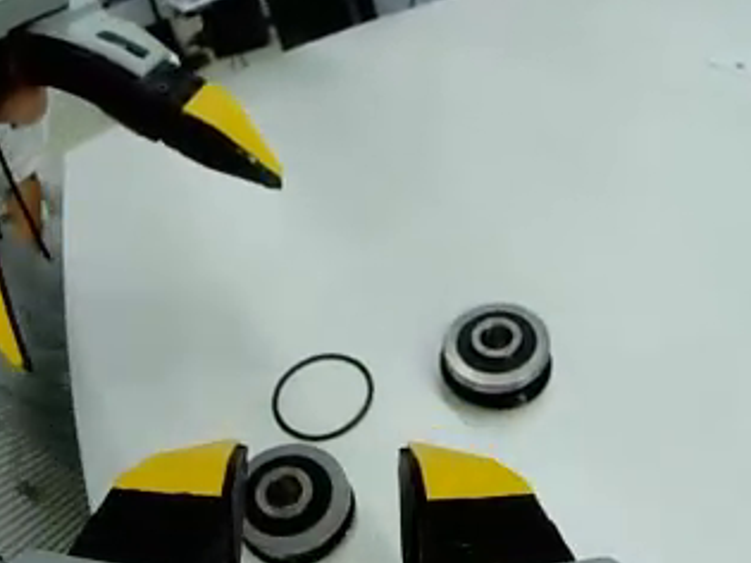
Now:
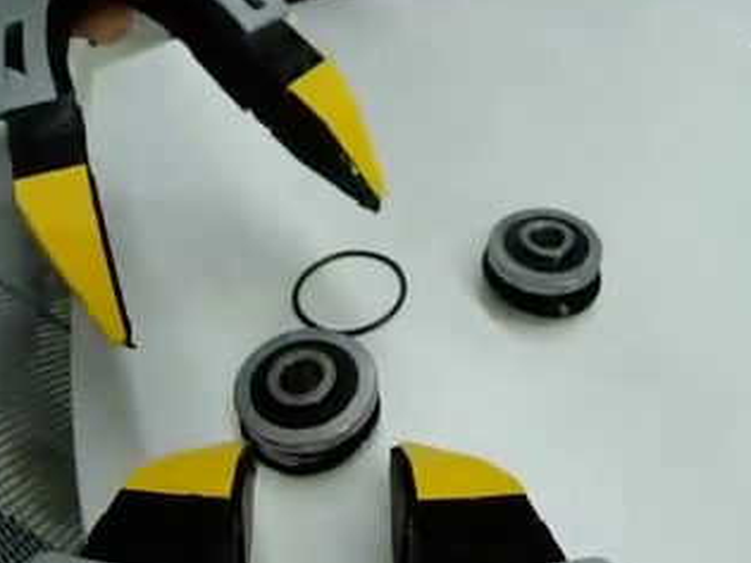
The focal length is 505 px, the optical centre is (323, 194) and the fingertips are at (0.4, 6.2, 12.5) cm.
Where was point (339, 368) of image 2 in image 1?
[315, 482]
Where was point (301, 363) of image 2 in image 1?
[282, 480]
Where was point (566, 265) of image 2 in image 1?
[517, 361]
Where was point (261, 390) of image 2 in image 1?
[250, 503]
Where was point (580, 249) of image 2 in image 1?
[529, 343]
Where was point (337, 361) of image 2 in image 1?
[313, 476]
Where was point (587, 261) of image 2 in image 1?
[537, 352]
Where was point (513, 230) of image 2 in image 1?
[466, 331]
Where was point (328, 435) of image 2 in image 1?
[311, 540]
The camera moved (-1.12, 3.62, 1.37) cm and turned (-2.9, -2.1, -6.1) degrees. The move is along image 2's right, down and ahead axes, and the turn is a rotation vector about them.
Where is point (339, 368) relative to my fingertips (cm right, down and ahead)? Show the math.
Same point in image 1: (315, 482)
Lens distortion: too large to triangulate
Estimated depth ≈ 13.7 cm
Right of the camera ≈ 0.5 cm
Down from the camera ≈ 4.9 cm
Offset = (right, down, depth) - fingertips = (0.5, 4.9, 13.7) - (0.4, 6.2, 12.5) = (0.1, -1.3, 1.2) cm
Is that point where the fingertips would close? maybe
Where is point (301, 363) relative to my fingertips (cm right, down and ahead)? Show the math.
Same point in image 1: (282, 480)
Lens distortion: too large to triangulate
Estimated depth ≈ 13.9 cm
Right of the camera ≈ -0.6 cm
Down from the camera ≈ 4.9 cm
Offset = (right, down, depth) - fingertips = (-0.6, 4.9, 13.9) - (0.4, 6.2, 12.5) = (-1.0, -1.3, 1.4) cm
Is that point where the fingertips would close? maybe
